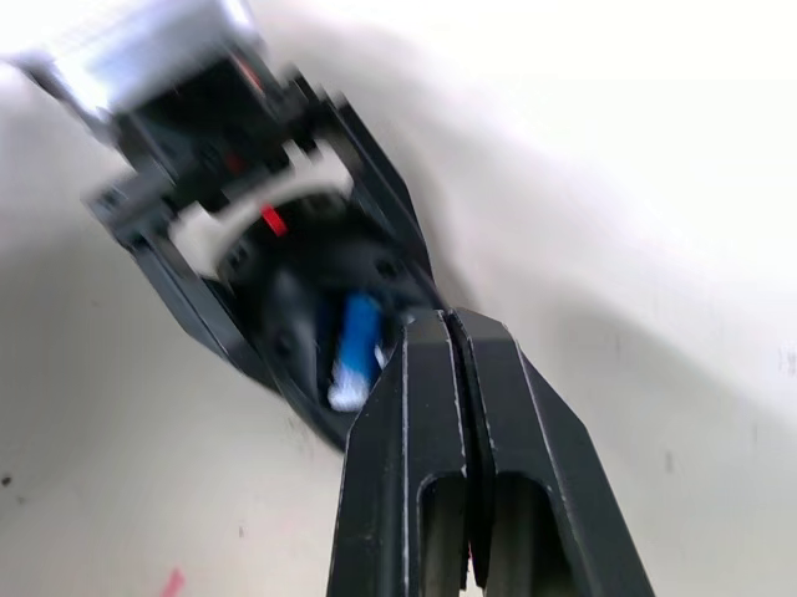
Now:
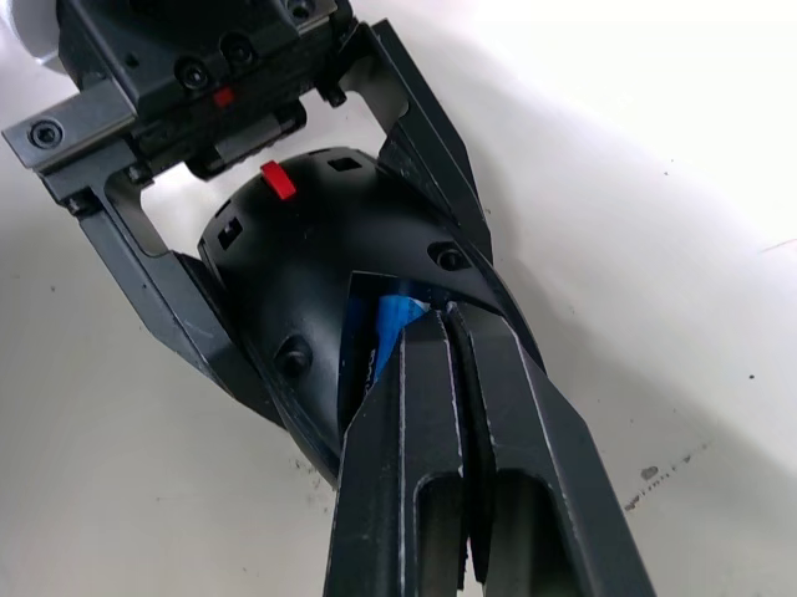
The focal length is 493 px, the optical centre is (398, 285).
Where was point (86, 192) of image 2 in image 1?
[140, 238]
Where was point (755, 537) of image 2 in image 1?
[613, 457]
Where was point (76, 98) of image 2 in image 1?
[132, 176]
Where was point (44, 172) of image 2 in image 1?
[113, 226]
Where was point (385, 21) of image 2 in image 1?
[345, 103]
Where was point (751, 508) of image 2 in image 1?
[613, 438]
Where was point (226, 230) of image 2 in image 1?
[236, 258]
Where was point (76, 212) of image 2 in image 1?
[134, 252]
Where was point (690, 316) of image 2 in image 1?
[581, 305]
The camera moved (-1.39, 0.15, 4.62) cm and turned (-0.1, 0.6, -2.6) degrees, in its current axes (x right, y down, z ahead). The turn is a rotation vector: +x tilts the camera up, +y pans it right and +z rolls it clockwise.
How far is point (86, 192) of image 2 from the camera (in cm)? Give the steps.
Match in image 1: (140, 238)
Lens distortion: small
With the camera's turn undone = (140, 238) rotated by (0.1, -0.6, 2.6) degrees = (136, 225)
Disparity in x = 136 − 86 = 50 px
Pixels from centre = 136 − 398 = -262 px
Depth = (focal length × move right − pixels from centre × move ahead) / disparity = (493 × (-1.39) − (-262) × 4.62) / 50 = (-685.27 − (-1210.44)) / 50 = 525.17 / 50 = 10.5 cm
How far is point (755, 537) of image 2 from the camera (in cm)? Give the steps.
Match in image 1: (613, 457)
Lens distortion: too large to triangulate
Depth ≈ 10.2 cm
